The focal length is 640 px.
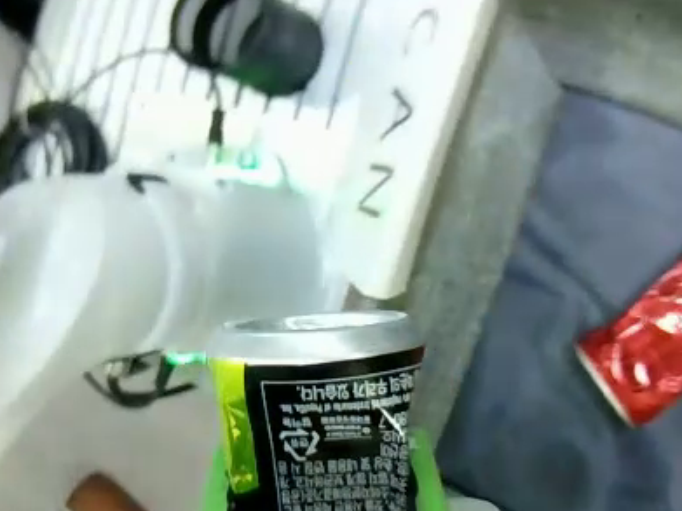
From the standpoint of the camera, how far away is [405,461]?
120 mm

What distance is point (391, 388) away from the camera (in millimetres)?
119

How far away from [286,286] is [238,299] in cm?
4.0

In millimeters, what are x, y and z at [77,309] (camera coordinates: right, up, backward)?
(-108, -21, -246)

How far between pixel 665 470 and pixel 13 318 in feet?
0.934

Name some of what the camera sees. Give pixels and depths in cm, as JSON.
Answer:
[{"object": "dark can", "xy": [325, 490], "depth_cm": 11.8}]

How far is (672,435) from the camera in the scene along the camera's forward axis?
0.241m

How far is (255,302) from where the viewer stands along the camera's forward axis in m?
0.354

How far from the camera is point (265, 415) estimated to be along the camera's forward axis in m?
0.118

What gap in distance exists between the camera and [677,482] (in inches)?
9.33

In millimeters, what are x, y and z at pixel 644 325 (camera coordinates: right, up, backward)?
(127, -26, -245)

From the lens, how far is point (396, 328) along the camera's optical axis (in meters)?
0.124

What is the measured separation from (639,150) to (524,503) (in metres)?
0.164

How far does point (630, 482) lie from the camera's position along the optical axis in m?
0.247
